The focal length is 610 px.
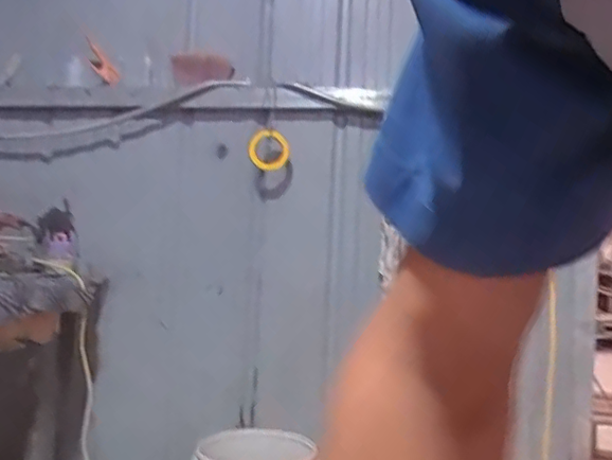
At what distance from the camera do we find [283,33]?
1787mm

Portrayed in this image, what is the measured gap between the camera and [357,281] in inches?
67.18

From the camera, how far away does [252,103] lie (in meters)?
1.745

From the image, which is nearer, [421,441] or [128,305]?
[421,441]

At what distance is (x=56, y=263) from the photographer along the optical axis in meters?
1.909

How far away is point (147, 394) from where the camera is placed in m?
1.950

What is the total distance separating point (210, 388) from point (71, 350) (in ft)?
1.742

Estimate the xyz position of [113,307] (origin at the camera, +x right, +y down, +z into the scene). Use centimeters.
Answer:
(-57.6, 23.3, 184.1)

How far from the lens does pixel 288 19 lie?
1.787 metres

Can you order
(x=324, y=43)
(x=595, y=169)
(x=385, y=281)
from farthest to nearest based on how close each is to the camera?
(x=324, y=43)
(x=385, y=281)
(x=595, y=169)

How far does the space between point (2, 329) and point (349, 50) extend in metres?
1.168

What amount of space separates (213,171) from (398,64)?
2.040ft

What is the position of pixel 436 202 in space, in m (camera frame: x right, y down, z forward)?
(0.053, -0.011, 0.247)

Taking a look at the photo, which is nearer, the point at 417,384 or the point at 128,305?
the point at 417,384

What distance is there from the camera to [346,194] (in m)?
1.736

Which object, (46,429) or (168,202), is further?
(168,202)

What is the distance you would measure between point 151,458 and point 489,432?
191.4 centimetres

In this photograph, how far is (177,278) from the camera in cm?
189.4

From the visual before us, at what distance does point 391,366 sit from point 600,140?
123mm

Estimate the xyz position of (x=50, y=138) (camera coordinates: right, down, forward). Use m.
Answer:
(-0.787, -0.282, 1.890)

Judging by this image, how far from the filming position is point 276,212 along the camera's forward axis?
1.896 meters

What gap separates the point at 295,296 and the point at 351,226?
290 mm

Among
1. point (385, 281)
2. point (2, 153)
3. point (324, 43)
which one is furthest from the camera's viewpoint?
point (2, 153)
